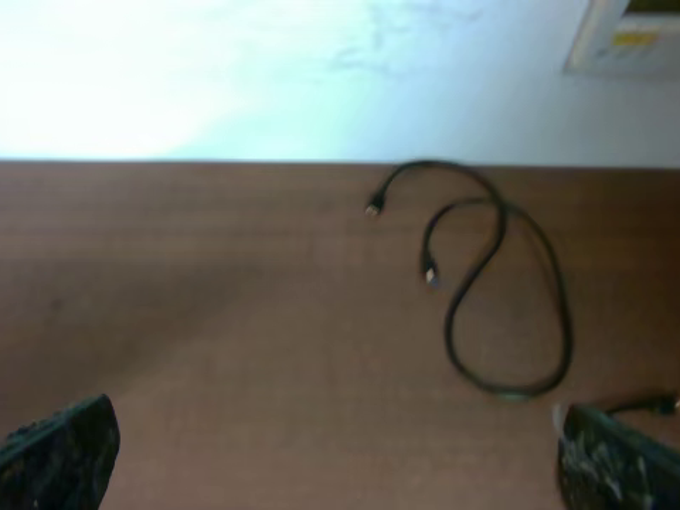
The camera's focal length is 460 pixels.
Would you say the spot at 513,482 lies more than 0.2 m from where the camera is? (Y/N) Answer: Y.
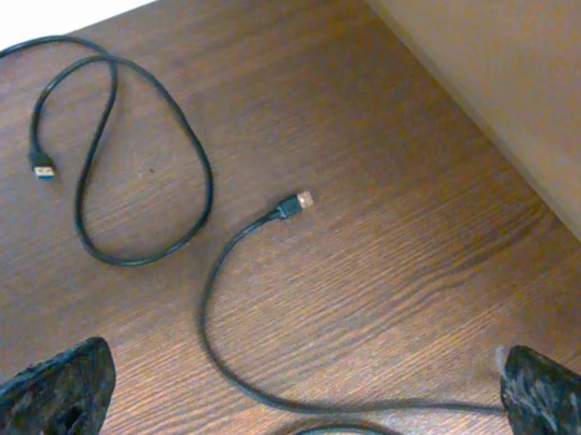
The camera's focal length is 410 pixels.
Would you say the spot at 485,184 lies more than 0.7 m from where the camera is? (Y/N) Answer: N.
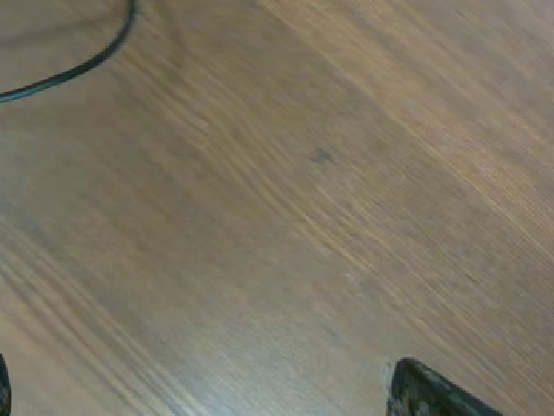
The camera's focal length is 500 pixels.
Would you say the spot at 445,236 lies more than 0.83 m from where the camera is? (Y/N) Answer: N.
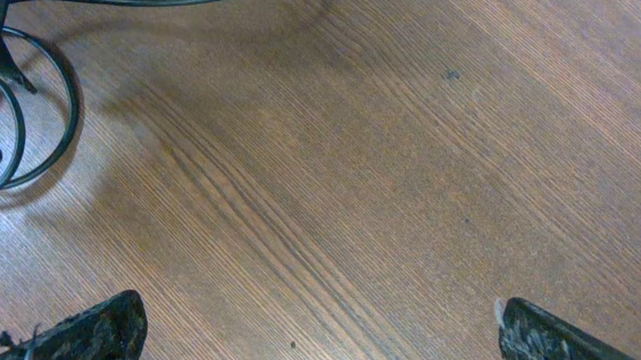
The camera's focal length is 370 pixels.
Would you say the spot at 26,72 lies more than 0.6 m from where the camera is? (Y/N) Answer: N.
